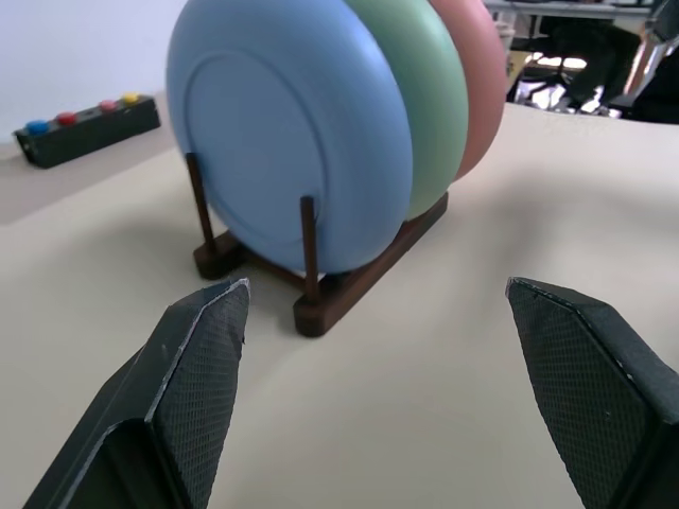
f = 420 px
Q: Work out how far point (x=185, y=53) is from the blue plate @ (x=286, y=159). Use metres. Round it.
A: 0.09 m.
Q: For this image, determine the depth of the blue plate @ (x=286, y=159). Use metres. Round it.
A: 0.24 m.
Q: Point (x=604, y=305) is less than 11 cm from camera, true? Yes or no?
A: Yes.
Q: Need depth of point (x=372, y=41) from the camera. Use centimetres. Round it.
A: 20 cm.
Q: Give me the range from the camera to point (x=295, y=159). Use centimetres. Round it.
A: 23 cm.
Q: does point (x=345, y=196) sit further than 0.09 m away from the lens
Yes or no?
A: Yes.
